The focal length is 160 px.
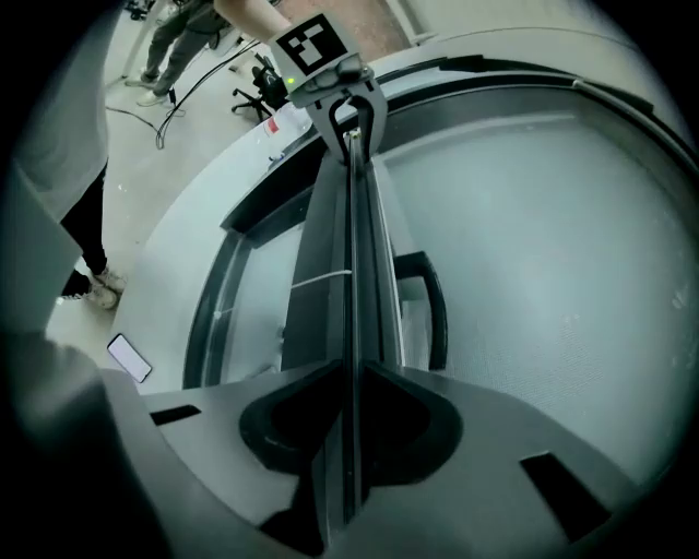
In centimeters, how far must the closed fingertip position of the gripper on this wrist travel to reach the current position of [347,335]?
2.2

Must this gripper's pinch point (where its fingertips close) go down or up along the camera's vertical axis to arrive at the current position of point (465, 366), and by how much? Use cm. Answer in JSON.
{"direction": "down", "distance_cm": 3.6}

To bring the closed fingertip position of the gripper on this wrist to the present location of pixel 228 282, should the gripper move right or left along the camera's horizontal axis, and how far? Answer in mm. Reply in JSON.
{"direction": "left", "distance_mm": 542}

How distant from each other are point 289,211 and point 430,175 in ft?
1.56

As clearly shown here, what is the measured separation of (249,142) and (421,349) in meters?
1.46

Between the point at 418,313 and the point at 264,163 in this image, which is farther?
the point at 264,163

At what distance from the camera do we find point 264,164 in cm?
92.6

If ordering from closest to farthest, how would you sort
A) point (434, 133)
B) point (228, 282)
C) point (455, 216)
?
point (455, 216), point (434, 133), point (228, 282)

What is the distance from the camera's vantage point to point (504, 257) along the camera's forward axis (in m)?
0.16

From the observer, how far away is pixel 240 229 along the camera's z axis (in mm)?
674

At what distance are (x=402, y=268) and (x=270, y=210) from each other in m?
0.62

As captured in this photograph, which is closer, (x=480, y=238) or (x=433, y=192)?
(x=480, y=238)

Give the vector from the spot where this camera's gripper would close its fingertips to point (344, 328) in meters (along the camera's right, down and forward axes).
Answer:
(0.001, -0.014, 0.022)

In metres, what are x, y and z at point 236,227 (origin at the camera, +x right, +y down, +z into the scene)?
(-0.542, -0.242, 0.664)

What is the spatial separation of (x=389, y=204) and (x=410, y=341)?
23.5cm

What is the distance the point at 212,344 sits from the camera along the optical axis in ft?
1.71

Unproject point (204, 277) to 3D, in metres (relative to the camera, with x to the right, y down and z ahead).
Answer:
(-0.631, -0.006, 0.570)

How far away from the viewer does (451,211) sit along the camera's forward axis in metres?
0.22

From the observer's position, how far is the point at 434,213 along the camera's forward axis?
0.23 m

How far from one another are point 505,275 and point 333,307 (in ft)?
0.63

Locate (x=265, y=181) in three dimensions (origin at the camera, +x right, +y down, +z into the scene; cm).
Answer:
(-29.7, -33.7, 48.4)

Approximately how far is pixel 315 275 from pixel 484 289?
19.3 centimetres

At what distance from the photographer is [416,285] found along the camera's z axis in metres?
0.19

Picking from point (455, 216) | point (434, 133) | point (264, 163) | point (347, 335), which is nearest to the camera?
point (347, 335)

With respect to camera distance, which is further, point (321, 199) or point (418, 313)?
point (321, 199)

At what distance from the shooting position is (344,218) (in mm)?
177

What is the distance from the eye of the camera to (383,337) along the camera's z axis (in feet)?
0.41
